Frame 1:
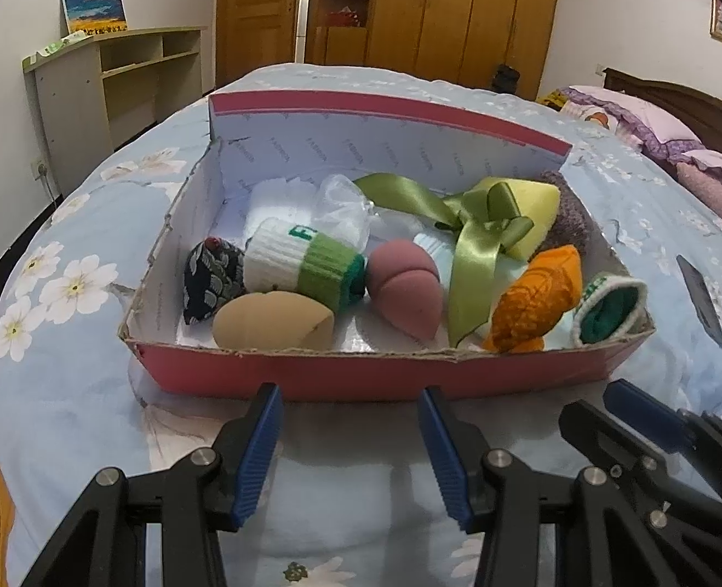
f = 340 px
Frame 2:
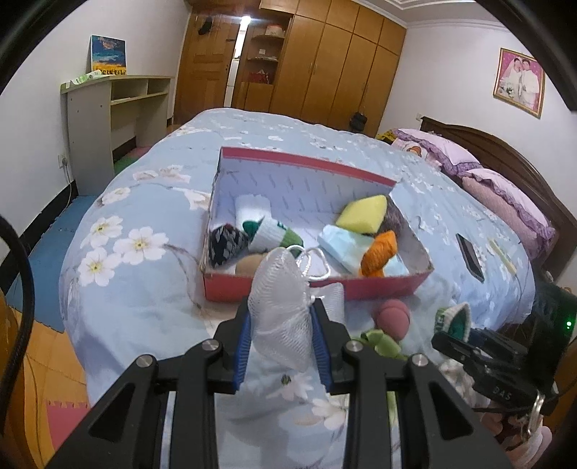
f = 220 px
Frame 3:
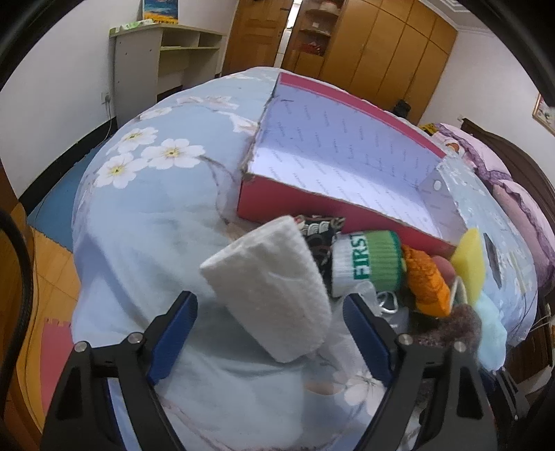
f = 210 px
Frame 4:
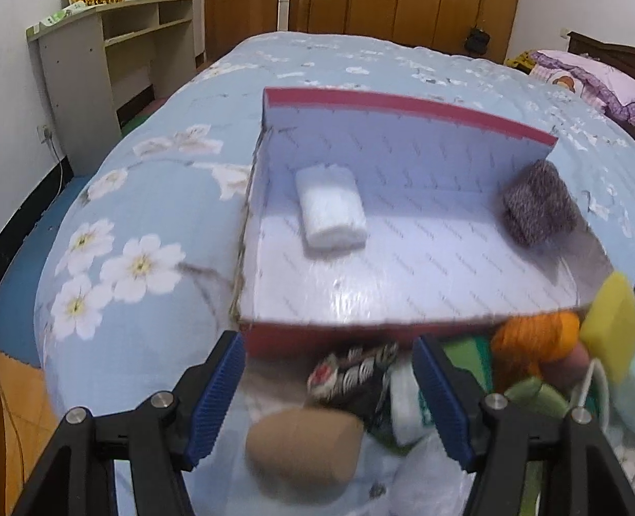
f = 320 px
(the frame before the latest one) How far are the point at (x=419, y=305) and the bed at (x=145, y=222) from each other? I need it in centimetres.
About 20.9 cm
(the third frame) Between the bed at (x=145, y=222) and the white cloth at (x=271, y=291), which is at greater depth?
The bed
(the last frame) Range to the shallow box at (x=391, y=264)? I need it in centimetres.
About 22.3 cm
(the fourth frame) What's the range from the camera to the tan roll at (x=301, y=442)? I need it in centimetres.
About 11.8 cm
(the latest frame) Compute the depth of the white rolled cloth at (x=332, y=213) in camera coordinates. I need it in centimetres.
About 22.3 cm
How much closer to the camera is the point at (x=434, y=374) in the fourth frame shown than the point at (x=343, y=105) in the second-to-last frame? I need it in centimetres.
13.1 cm
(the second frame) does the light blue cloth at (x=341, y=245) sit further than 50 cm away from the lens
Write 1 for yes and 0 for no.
0
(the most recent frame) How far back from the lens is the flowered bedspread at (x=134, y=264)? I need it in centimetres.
About 20.2 cm
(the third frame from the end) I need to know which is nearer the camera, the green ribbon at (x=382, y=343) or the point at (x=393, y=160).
The green ribbon at (x=382, y=343)
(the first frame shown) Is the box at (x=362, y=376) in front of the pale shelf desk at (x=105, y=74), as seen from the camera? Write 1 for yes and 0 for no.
1
